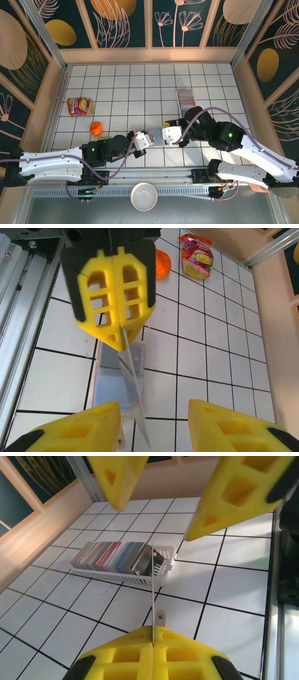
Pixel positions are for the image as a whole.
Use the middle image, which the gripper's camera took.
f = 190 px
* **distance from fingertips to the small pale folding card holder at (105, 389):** 0.265 meters
